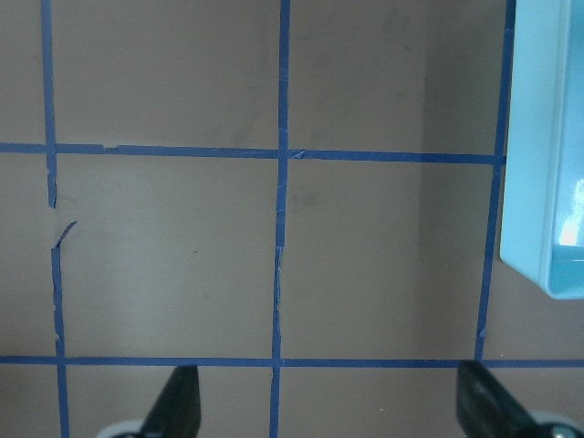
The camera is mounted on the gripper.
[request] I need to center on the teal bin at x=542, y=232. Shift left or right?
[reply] Right.
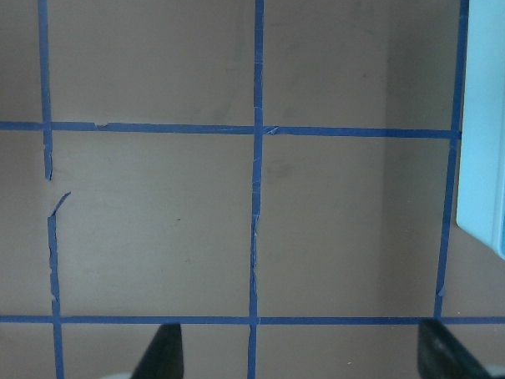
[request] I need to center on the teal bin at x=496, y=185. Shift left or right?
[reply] Right.
